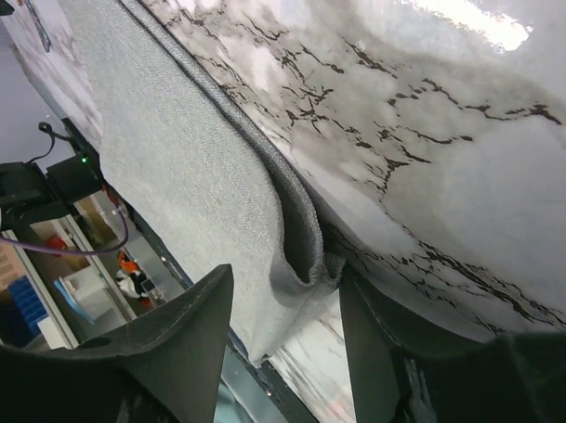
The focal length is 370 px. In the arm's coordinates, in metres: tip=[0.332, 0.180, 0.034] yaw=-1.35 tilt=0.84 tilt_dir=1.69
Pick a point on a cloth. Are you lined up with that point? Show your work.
Cloth: at (221, 197)
Where the gripper would land if lowered vertically: (287, 271)
Offset right in the image ≈ -0.072 m
Offset up in the image ≈ -0.014 m (measured in the arm's xy plane; from this camera angle, the point appears above the landing spot)
Image right, in the arm's axes = (cos(yaw), sin(yaw)) = (cos(-1.35), sin(-1.35)) = (0.219, -0.976)
Image up, in the arm's axes = (-sin(yaw), cos(yaw)) = (0.976, 0.219)
Move = offset right × image right + offset up × image up = -0.072 × (0.219, -0.976) + (-0.014) × (0.976, 0.219) = (-0.029, 0.067) m
Target = tip + move = (0.332, 0.180) + (-0.029, 0.067) = (0.303, 0.247) m
Distance to move = √((-0.029)² + 0.067²) = 0.073 m
Lined up (within 0.02 m)? 0.073 ≥ 0.02, so no
